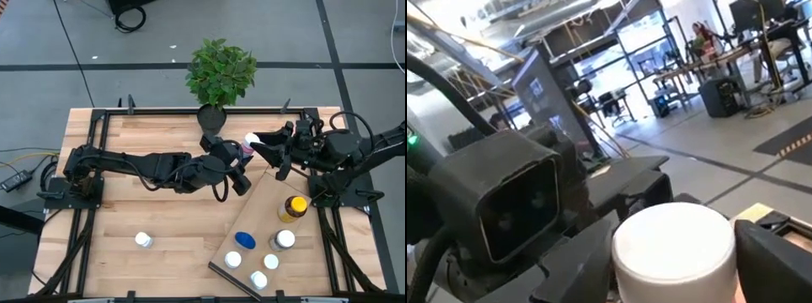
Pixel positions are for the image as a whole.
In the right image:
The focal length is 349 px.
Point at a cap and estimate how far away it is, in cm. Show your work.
Location: (674, 259)
Edges: (615, 268), (735, 261)
Span in the image = sqrt((735 - 615)^2 + (268 - 261)^2) = 120 px
True span: about 3.3 cm
Distance = focal length * true span / span in the image = 349 * 3.3 / 120 = 9.6 cm
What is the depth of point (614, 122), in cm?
575.4
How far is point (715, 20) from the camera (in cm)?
535.3
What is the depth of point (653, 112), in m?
5.807
